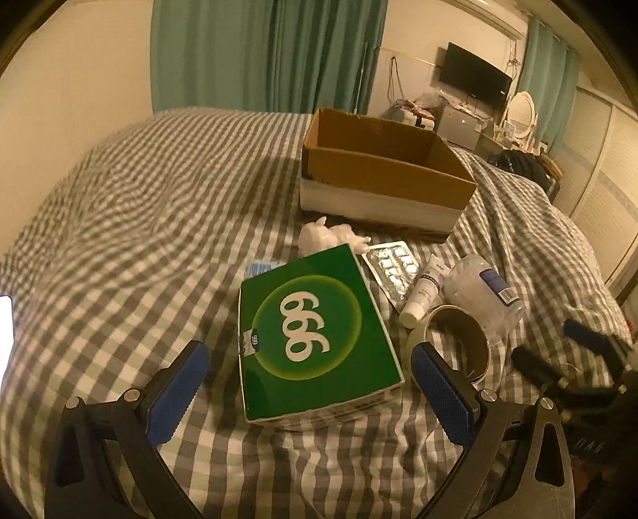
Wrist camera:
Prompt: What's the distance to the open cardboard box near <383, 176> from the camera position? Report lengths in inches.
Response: 9.4 inches

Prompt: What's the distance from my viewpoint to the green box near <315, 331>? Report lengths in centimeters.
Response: 11.5 centimeters

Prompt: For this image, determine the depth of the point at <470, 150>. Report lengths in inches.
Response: 58.6 inches

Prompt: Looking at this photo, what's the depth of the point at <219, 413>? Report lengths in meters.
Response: 0.128 meters

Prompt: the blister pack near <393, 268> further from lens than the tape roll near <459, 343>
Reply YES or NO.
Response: YES

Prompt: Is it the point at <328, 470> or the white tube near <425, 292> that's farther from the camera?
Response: the white tube near <425, 292>

